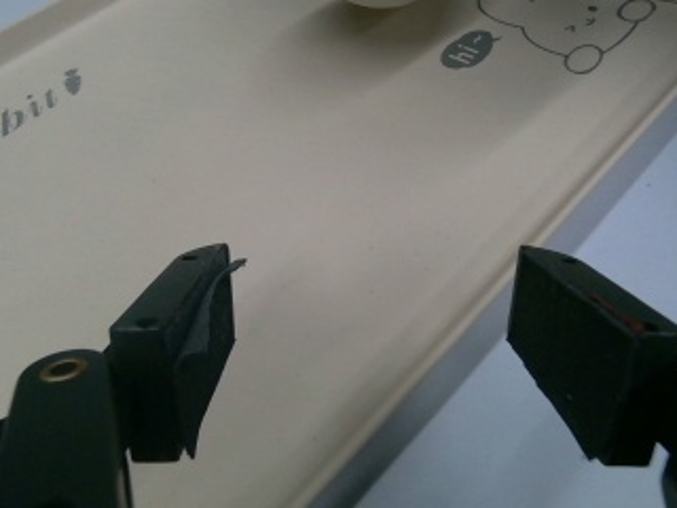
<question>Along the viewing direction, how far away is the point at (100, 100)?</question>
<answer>About 21.3 cm from the camera.</answer>
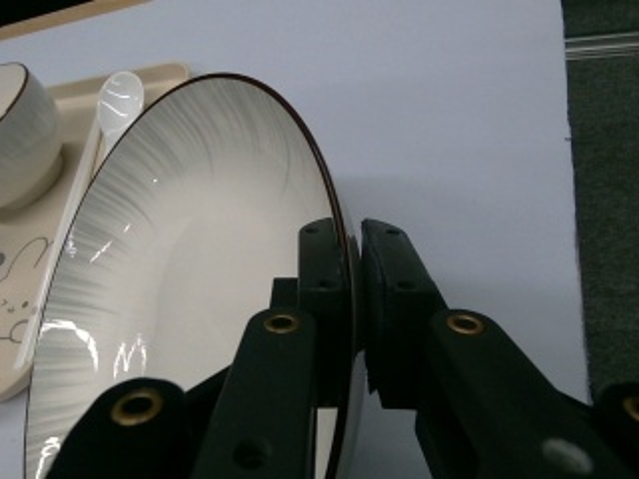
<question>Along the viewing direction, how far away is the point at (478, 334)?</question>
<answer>About 6.9 cm from the camera.</answer>
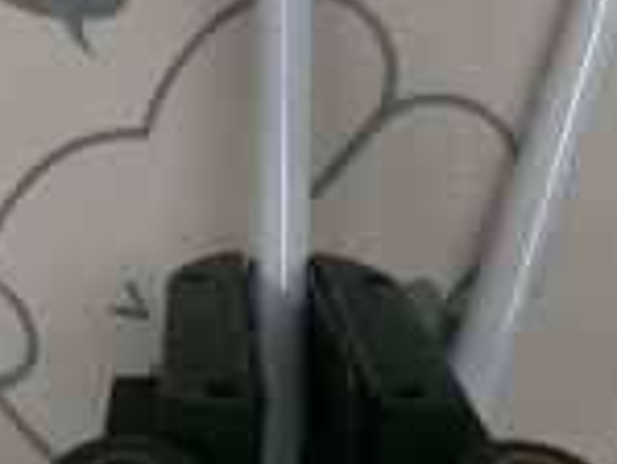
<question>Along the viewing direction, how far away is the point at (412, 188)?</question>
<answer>About 11.9 cm from the camera.</answer>
